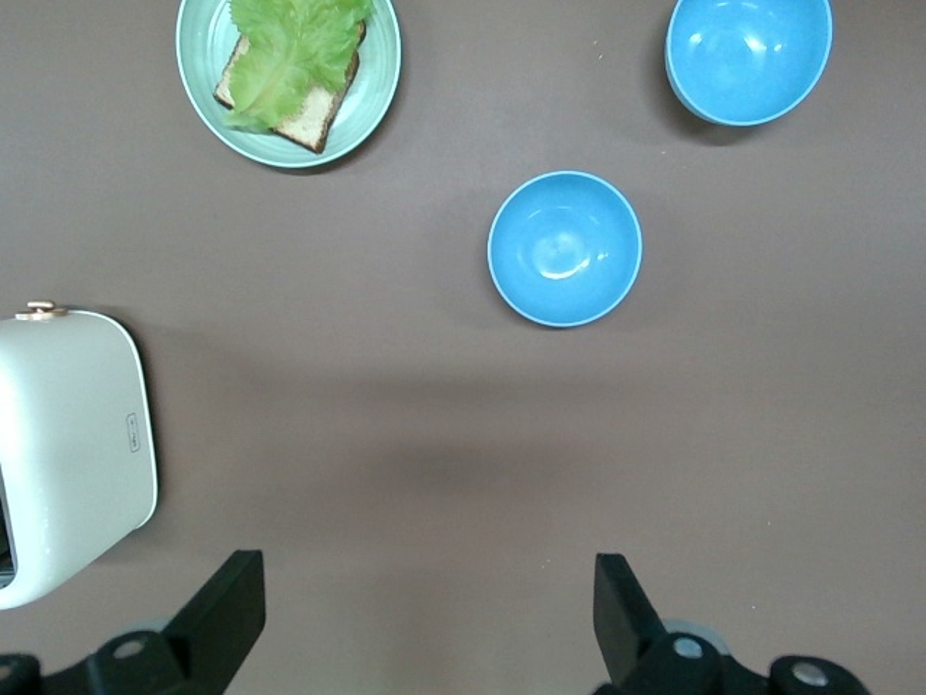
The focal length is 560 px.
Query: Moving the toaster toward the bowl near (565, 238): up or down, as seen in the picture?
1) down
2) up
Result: 2
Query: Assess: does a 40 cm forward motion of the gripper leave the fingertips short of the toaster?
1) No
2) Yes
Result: 1
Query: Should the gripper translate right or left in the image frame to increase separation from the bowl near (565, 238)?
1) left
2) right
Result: 1
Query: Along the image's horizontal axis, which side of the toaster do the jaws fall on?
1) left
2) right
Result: 2
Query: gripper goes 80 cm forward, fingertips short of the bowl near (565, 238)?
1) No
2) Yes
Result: 1
